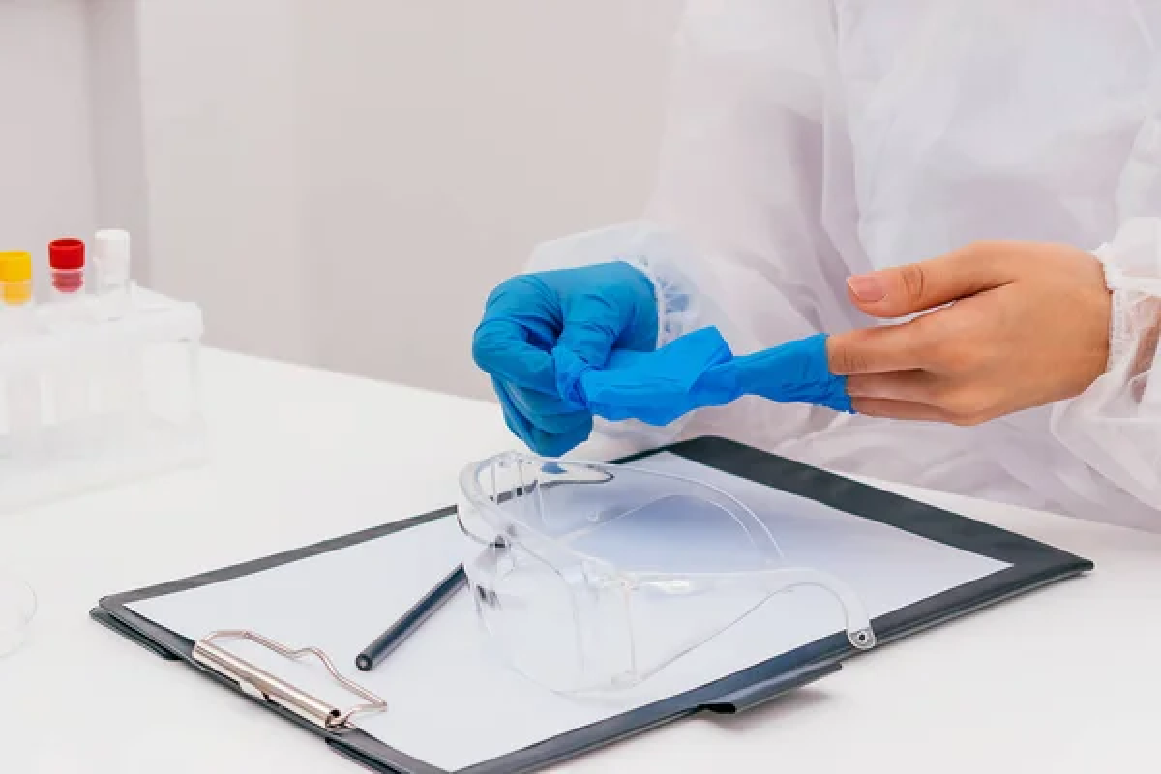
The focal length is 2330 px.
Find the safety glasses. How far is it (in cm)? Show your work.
Location: (616, 569)
Opposite edges: (465, 546), (856, 596)
Apparent size = √((856 − 465)² + (596 − 546)²) = 394 px
Actual size ≈ 15.6 cm
Distance = focal length × actual size ÷ apparent size = 2330 × 15.6 ÷ 394 = 92.3 cm
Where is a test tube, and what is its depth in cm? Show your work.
Location: (115, 308)
Opposite edges: (109, 229), (130, 430)
Apparent size = √((130 − 109)² + (430 − 229)²) = 202 px
Actual size ≈ 10.1 cm
Distance = focal length × actual size ÷ apparent size = 2330 × 10.1 ÷ 202 = 116.5 cm
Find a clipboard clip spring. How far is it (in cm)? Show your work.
Location: (281, 687)
Opposite edges: (196, 643), (384, 711)
Apparent size = √((384 − 196)² + (711 − 643)²) = 200 px
Actual size ≈ 7.6 cm
Distance = focal length × actual size ÷ apparent size = 2330 × 7.6 ÷ 200 = 88.5 cm
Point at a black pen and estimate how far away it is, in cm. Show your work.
Location: (411, 620)
Opposite edges: (358, 666), (463, 573)
Apparent size = √((463 − 358)² + (666 − 573)²) = 140 px
Actual size ≈ 5.7 cm
Distance = focal length × actual size ÷ apparent size = 2330 × 5.7 ÷ 140 = 94.9 cm
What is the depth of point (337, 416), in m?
1.259
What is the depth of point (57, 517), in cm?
109.5
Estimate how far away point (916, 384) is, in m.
1.068
